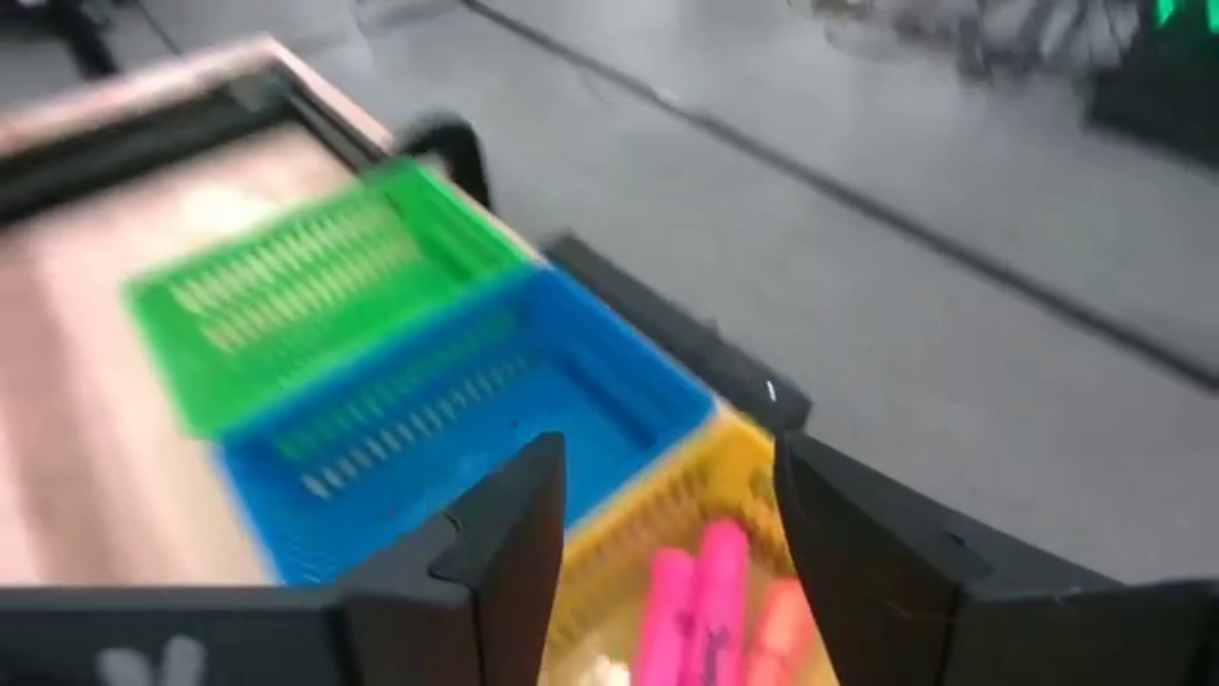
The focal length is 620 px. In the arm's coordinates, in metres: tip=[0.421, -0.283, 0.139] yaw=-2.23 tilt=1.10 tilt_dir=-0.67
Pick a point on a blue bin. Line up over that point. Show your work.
Blue bin: pixel (526, 364)
Spot straight below the gripper: (639, 661)
Error right in the picture ≈ -0.051 m
Error up in the picture ≈ 0.140 m
Picture right, in the arm's axes = (cos(yaw), sin(yaw)) = (cos(-2.23), sin(-2.23)) = (-0.612, -0.790)
Picture up, in the arm's axes = (-sin(yaw), cos(yaw)) = (0.790, -0.612)
Move = error right · picture right + error up · picture up = -0.051 · (-0.612, -0.790) + 0.140 · (0.790, -0.612) = (0.142, -0.045) m
Target = tip + move = (0.421, -0.283) + (0.142, -0.045) = (0.563, -0.328) m
Distance to move = √(0.142² + (-0.045)²) = 0.149 m
Lined up already (within 0.02 m)? 0.149 ≥ 0.02, so no
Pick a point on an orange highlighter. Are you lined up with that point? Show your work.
Orange highlighter: pixel (785, 627)
Spot straight below the gripper: (639, 661)
Error right in the picture ≈ 0.051 m
Error up in the picture ≈ 0.012 m
Picture right, in the arm's axes = (cos(yaw), sin(yaw)) = (cos(-2.23), sin(-2.23)) = (-0.612, -0.790)
Picture up, in the arm's axes = (-sin(yaw), cos(yaw)) = (0.790, -0.612)
Move = error right · picture right + error up · picture up = 0.051 · (-0.612, -0.790) + 0.012 · (0.790, -0.612) = (-0.022, -0.048) m
Target = tip + move = (0.421, -0.283) + (-0.022, -0.048) = (0.399, -0.331) m
Distance to move = √((-0.022)² + (-0.048)²) = 0.053 m
Lined up (within 0.02 m)? 0.053 ≥ 0.02, so no
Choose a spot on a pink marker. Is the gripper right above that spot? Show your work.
Pink marker: pixel (717, 631)
Spot straight below the gripper: (639, 661)
Error right in the picture ≈ 0.027 m
Error up in the picture ≈ 0.009 m
Picture right, in the arm's axes = (cos(yaw), sin(yaw)) = (cos(-2.23), sin(-2.23)) = (-0.612, -0.790)
Picture up, in the arm's axes = (-sin(yaw), cos(yaw)) = (0.790, -0.612)
Move = error right · picture right + error up · picture up = 0.027 · (-0.612, -0.790) + 0.009 · (0.790, -0.612) = (-0.009, -0.027) m
Target = tip + move = (0.421, -0.283) + (-0.009, -0.027) = (0.412, -0.310) m
Distance to move = √((-0.009)² + (-0.027)²) = 0.028 m
Lined up (within 0.02 m)? 0.028 ≥ 0.02, so no
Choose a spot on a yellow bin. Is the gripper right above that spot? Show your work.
Yellow bin: pixel (709, 483)
Spot straight below the gripper: (639, 661)
Error right in the picture ≈ 0.027 m
Error up in the picture ≈ 0.059 m
Picture right, in the arm's axes = (cos(yaw), sin(yaw)) = (cos(-2.23), sin(-2.23)) = (-0.612, -0.790)
Picture up, in the arm's axes = (-sin(yaw), cos(yaw)) = (0.790, -0.612)
Move = error right · picture right + error up · picture up = 0.027 · (-0.612, -0.790) + 0.059 · (0.790, -0.612) = (0.030, -0.057) m
Target = tip + move = (0.421, -0.283) + (0.030, -0.057) = (0.451, -0.340) m
Distance to move = √(0.030² + (-0.057)²) = 0.064 m
Lined up (within 0.02 m)? 0.064 ≥ 0.02, so no
